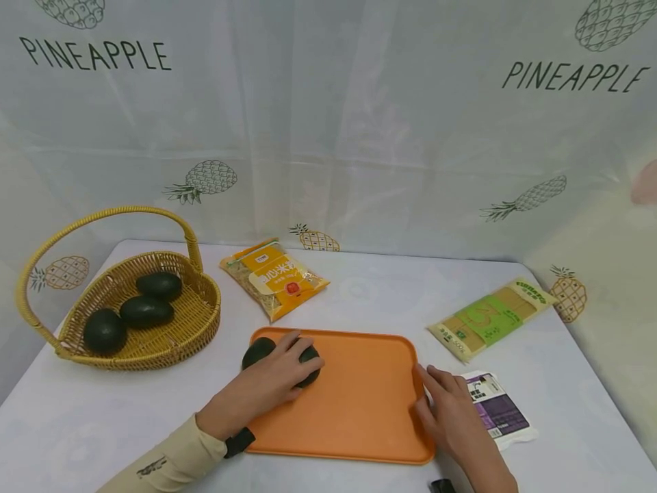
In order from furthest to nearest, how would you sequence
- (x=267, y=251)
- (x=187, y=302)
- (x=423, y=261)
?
(x=423, y=261)
(x=267, y=251)
(x=187, y=302)

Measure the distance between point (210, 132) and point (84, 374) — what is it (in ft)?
1.613

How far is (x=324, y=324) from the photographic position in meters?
0.595

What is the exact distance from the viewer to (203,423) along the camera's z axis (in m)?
0.356

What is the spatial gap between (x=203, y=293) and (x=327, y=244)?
0.309m

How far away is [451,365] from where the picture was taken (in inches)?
22.70

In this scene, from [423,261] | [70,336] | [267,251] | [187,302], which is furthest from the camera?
[423,261]

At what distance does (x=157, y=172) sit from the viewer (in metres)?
0.549

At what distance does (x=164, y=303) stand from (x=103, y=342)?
11.4cm

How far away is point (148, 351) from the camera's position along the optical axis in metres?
0.528

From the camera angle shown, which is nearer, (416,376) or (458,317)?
(416,376)

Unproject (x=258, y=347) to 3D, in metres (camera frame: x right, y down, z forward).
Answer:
(-0.120, 0.193, 0.527)

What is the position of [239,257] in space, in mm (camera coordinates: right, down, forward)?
(-202, 29, 694)

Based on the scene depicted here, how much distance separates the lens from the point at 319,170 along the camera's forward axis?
557 mm

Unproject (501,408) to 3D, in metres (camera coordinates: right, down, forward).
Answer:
(0.277, 0.289, 0.527)

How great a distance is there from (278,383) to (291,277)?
0.909 feet

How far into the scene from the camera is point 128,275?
59.8cm

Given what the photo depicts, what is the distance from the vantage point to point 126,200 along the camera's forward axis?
1.967 ft

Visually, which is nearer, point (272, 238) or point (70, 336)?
point (70, 336)

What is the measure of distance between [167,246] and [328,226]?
0.383m

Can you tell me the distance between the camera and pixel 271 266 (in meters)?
0.657

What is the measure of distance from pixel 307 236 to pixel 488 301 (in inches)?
16.19

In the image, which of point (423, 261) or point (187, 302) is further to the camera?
point (423, 261)
